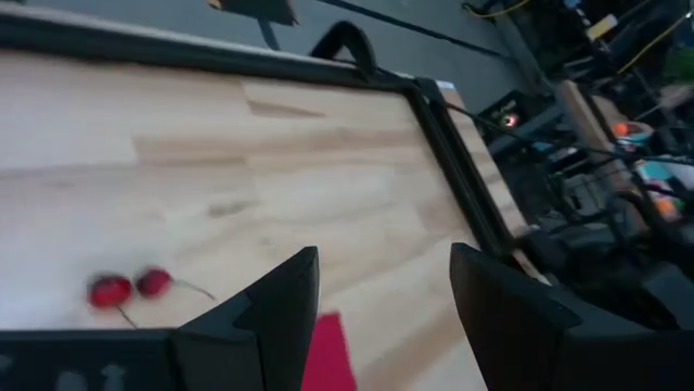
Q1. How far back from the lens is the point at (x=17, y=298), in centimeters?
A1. 20.1

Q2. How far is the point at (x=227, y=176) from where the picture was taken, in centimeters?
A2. 32.0

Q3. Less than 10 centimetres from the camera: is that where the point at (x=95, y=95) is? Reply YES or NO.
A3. NO

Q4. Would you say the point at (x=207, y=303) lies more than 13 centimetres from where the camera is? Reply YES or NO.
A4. YES

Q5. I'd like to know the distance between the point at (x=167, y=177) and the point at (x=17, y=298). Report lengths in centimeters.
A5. 12.1

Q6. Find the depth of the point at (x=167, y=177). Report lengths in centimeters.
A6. 28.6

